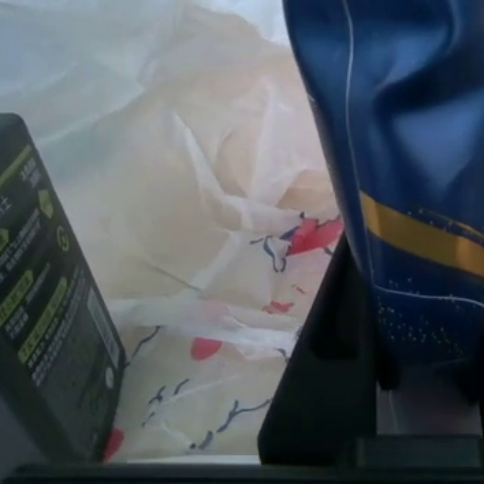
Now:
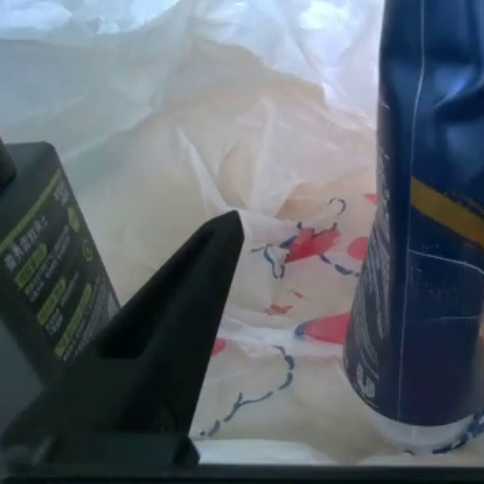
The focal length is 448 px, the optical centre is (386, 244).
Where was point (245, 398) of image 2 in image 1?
[241, 406]
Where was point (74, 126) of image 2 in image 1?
[55, 103]
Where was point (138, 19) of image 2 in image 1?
out of view
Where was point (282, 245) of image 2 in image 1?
[283, 236]
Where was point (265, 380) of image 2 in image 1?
[264, 386]
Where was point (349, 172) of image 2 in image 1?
hidden
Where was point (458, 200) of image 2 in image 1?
moved
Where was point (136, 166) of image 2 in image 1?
[126, 150]
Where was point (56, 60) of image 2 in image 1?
[32, 26]
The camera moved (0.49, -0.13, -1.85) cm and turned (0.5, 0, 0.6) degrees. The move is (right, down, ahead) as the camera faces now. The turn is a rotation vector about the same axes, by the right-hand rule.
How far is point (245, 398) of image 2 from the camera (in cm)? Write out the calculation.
In image 1: (241, 406)
Lens distortion: small
Without the rotation = (241, 406) rotated by (-0.5, 0, -0.6) degrees = (242, 412)
Parallax in y = 412 - 398 = 14 px
Pixels from centre = 412 - 244 = 168 px
Depth = (focal length × move down - pixels from centre × move ahead) / parallax = (448 × (-0.13) - 168 × (-1.85)) / 14 = (-58.24 - (-310.8)) / 14 = 252.56 / 14 = 18.0 cm
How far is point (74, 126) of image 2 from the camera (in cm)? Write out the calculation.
In image 1: (55, 103)
Lens distortion: small
Without the rotation = (55, 103) rotated by (-0.5, 0, -0.6) degrees = (54, 111)
Parallax in x = 54 - 74 = -20 px
Pixels from centre = 54 - 386 = -332 px
Depth = (focal length × move right - pixels from centre × move ahead) / parallax = (448 × 0.49 - (-332) × (-1.85)) / (-20) = (219.52 - 614.2) / (-20) = -394.68 / (-20) = 19.7 cm
